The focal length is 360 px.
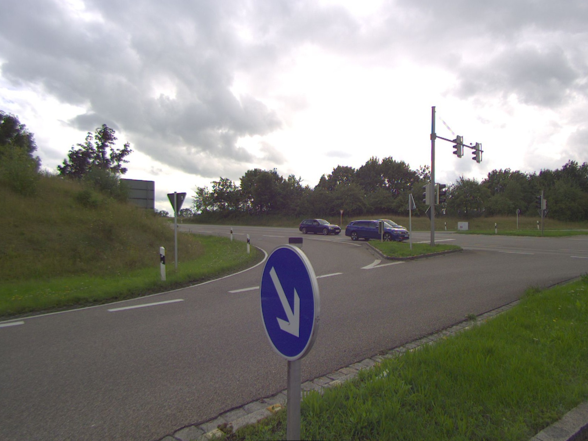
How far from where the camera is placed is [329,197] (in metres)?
63.7

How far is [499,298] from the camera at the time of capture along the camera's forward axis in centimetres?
756

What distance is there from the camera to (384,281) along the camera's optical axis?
32.2 feet

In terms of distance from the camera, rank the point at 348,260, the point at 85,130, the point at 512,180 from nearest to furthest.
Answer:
1. the point at 348,260
2. the point at 85,130
3. the point at 512,180

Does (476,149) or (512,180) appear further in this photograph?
(512,180)

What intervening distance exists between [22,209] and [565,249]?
78.6ft

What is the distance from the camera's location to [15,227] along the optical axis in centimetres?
1242

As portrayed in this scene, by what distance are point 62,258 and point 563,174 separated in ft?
267

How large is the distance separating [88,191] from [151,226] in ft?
11.2

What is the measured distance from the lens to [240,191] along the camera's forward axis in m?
80.0

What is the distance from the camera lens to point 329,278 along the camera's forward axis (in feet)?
34.3

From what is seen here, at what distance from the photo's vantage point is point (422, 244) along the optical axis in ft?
58.7

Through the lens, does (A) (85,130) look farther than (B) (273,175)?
No

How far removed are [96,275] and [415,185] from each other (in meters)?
55.3

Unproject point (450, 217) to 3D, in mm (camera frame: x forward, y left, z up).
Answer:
(54018, -23474, 402)

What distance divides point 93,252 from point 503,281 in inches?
530

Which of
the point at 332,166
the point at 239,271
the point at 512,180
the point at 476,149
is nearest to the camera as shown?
the point at 239,271

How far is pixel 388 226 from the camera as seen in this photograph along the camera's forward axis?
24.9 m

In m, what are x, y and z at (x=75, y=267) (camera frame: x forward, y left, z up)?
(11.97, 7.16, -1.48)

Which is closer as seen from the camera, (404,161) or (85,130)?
(85,130)

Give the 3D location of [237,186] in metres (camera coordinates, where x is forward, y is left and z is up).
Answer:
(80.17, 12.34, 7.10)

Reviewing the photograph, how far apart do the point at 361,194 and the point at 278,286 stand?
5735 cm

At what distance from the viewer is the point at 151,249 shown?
54.5ft
